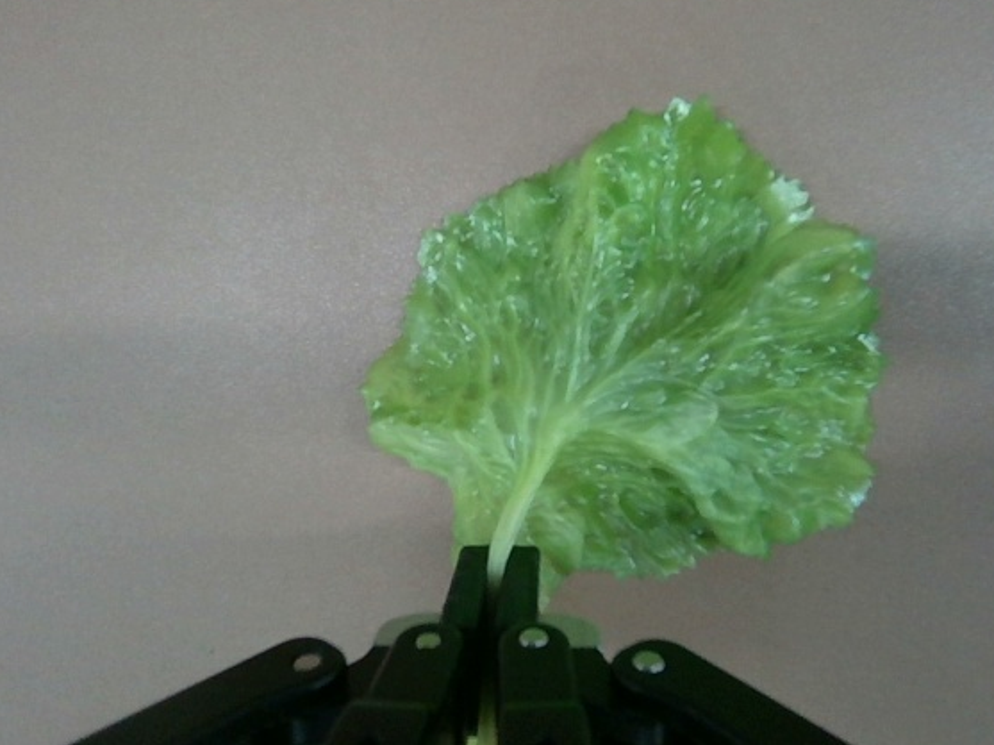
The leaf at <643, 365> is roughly 12.6 cm across.
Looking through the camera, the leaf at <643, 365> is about 16.1 cm away.
